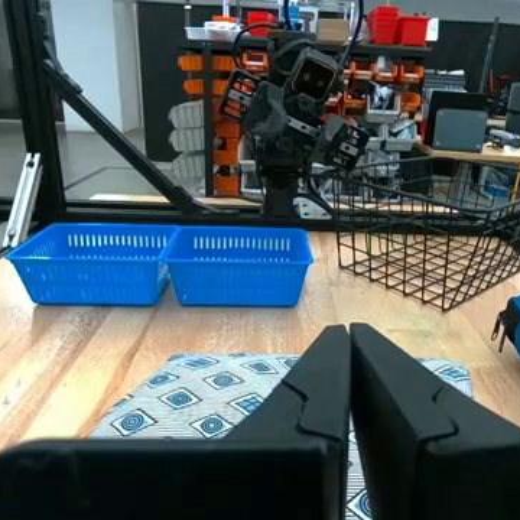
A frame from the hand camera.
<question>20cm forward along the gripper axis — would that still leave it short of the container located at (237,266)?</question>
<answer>Yes.</answer>
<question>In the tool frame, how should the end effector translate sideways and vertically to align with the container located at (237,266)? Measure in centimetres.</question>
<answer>7.6cm to the left, then 11.5cm down.</answer>
